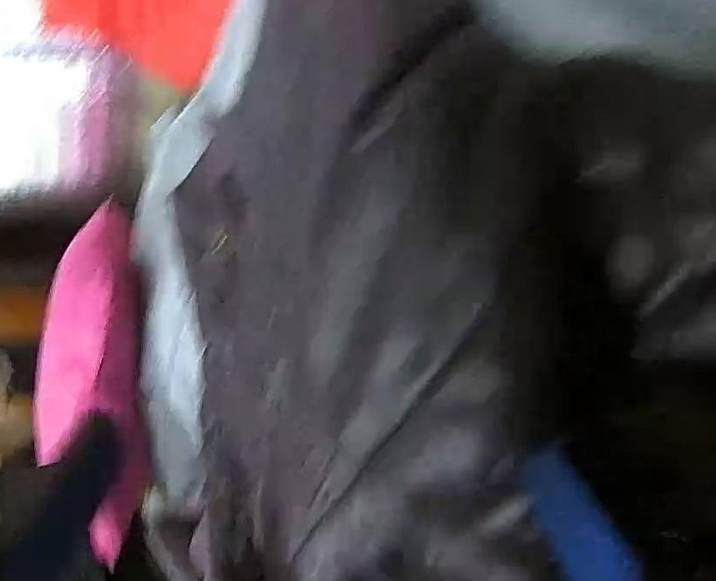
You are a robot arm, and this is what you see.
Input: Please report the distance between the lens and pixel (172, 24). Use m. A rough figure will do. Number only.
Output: 0.49
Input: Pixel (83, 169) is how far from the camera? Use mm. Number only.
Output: 812
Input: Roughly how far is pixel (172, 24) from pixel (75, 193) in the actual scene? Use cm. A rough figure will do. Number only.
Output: 48
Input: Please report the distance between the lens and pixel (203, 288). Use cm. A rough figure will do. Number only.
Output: 39
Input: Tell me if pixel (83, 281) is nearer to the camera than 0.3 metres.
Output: No
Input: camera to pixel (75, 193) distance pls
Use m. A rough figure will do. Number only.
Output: 0.84
